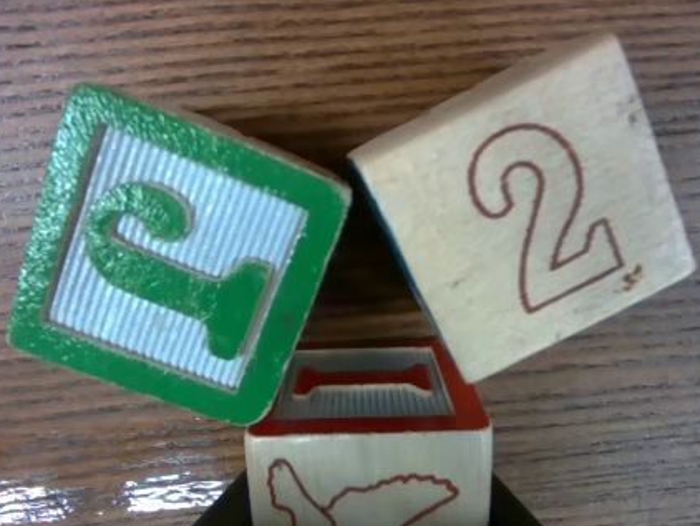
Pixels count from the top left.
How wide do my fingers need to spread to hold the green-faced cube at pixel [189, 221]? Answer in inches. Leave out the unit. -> 1.2
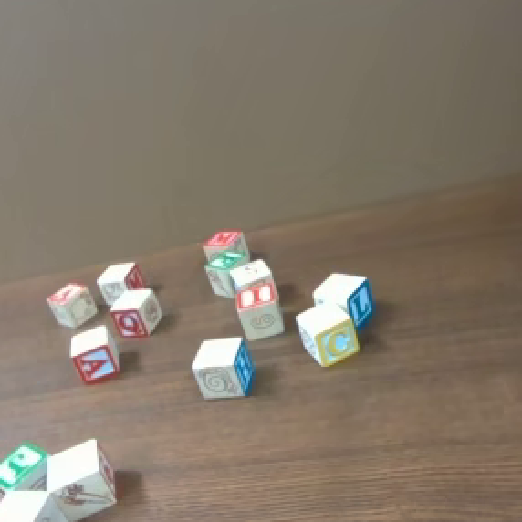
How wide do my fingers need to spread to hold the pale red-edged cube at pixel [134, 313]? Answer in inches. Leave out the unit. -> 1.6
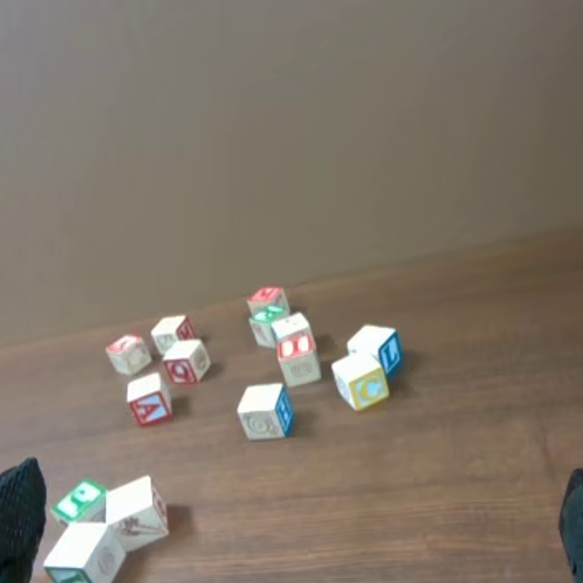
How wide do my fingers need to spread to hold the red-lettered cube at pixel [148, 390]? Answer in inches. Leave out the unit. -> 1.3
